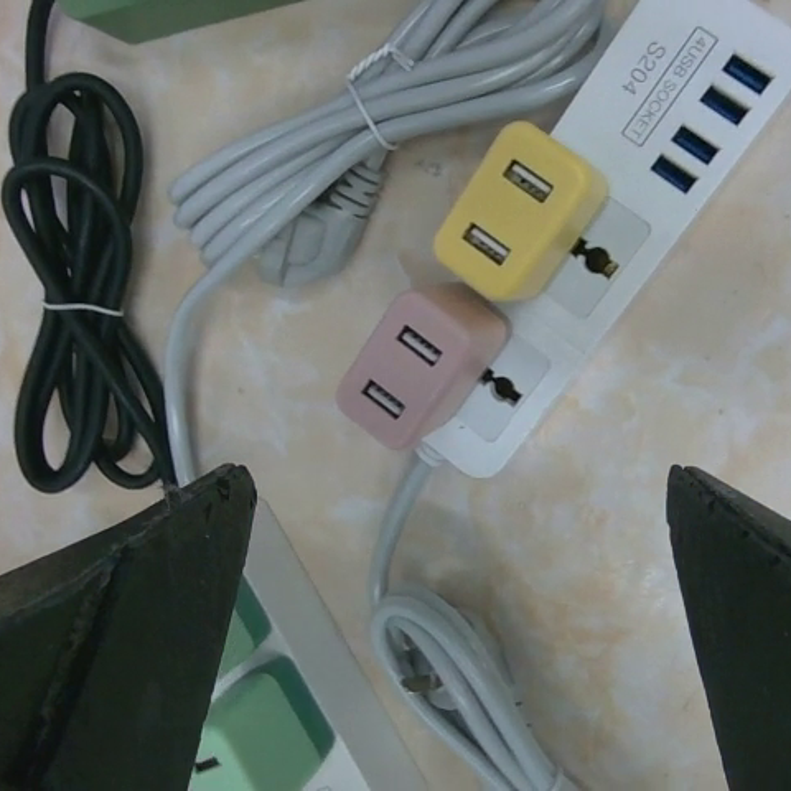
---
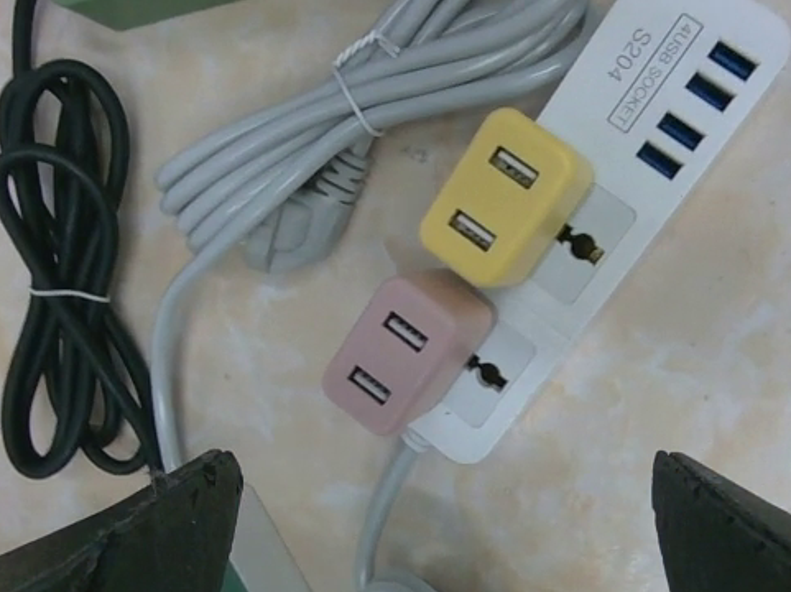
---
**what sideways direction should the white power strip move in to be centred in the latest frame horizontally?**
Left.

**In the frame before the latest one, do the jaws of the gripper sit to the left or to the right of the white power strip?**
Left.

